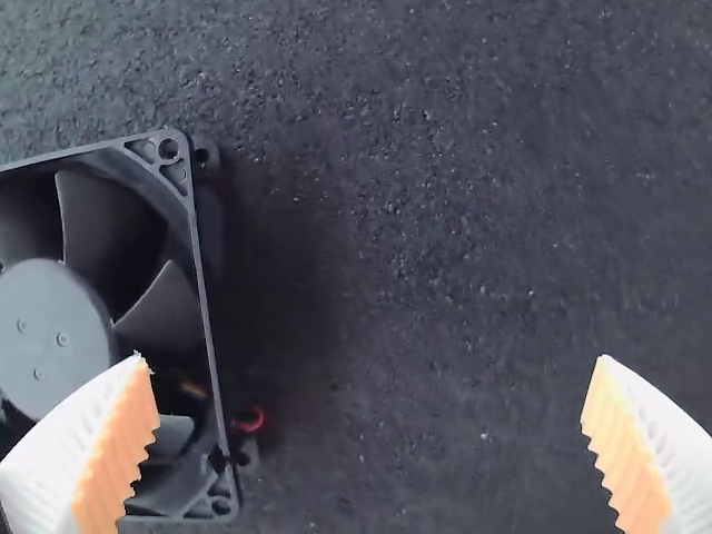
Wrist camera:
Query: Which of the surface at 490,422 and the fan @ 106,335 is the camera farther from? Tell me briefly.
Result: The surface at 490,422, by depth.
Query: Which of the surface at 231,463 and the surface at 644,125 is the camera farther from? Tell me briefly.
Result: The surface at 644,125, by depth.
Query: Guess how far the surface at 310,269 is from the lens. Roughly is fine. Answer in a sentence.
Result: The depth is 16 centimetres.
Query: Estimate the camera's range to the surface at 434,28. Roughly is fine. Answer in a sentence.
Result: It's about 15 centimetres away.
